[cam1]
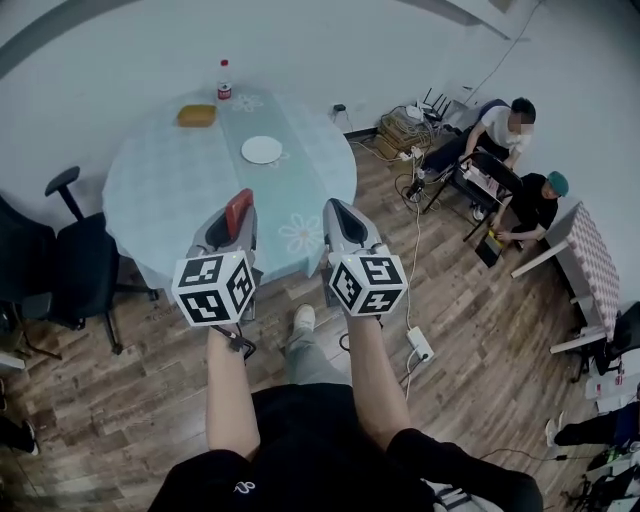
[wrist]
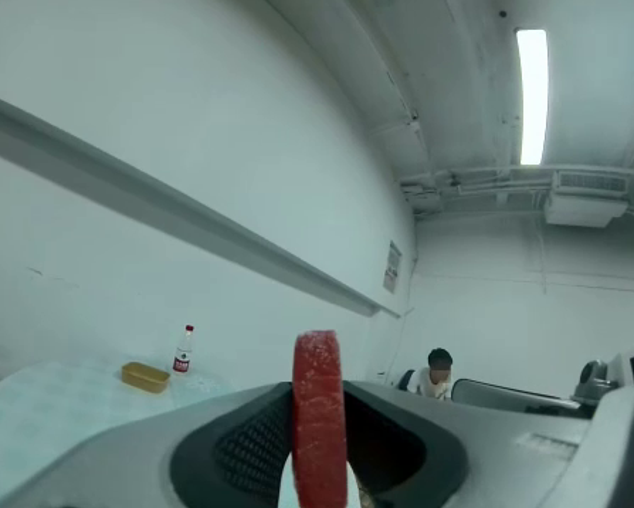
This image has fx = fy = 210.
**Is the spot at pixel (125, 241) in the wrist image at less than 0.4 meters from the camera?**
nope

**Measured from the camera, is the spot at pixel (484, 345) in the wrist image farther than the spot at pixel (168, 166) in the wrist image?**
yep

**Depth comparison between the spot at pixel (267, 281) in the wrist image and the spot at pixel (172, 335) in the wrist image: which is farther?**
the spot at pixel (267, 281) in the wrist image

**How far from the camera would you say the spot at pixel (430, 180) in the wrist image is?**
approximately 2.43 meters

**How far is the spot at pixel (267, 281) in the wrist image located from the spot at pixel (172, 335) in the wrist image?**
approximately 0.63 meters

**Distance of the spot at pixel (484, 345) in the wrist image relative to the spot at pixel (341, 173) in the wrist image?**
approximately 2.46 meters

